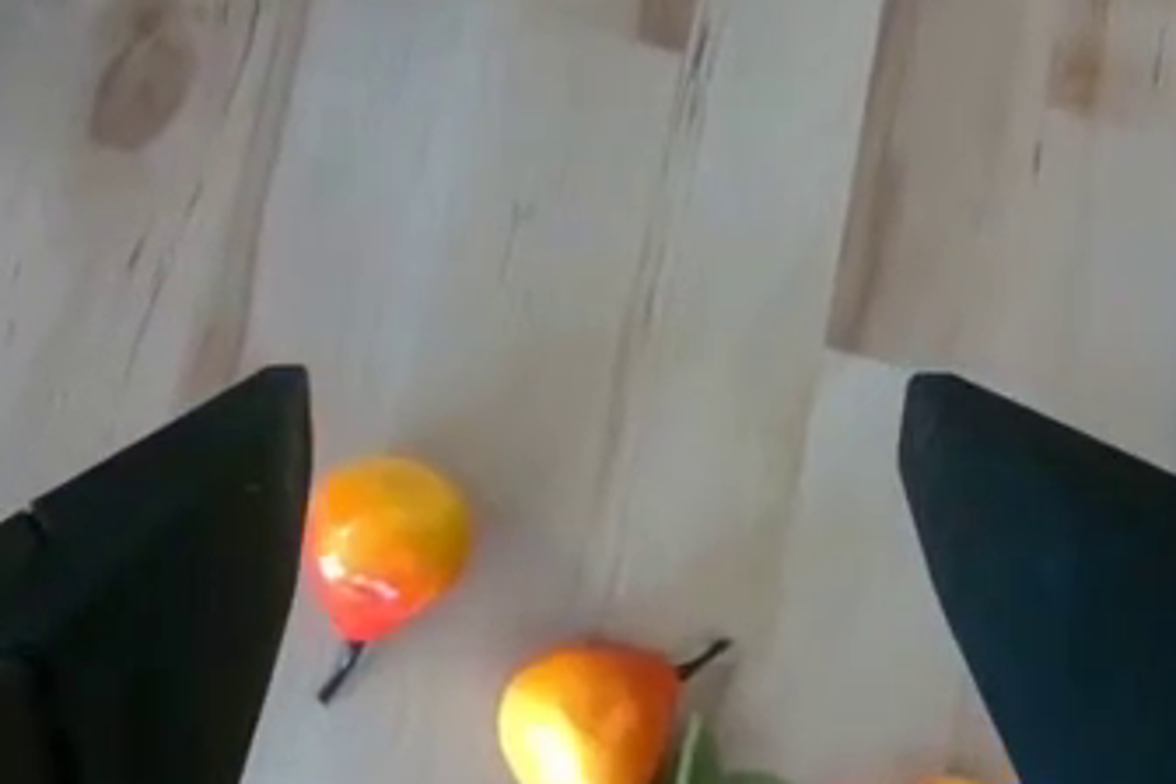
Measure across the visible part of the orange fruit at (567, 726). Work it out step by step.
Actual span ≈ 3.0 cm
Edges: (503, 709), (661, 752)
Span in the image = √((661 - 503)² + (752 - 709)²) = 164 px
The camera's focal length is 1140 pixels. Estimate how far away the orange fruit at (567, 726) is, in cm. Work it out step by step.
Distance from the camera = focal length · actual span / span in the image = 1140 · 3.0 / 164 = 20.9 cm
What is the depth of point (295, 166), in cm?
23.6
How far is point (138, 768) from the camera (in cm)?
7.0
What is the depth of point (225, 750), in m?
0.086
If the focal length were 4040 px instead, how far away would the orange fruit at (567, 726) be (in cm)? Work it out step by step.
Distance from the camera = focal length · actual span / span in the image = 4040 · 3.0 / 164 = 73.9 cm
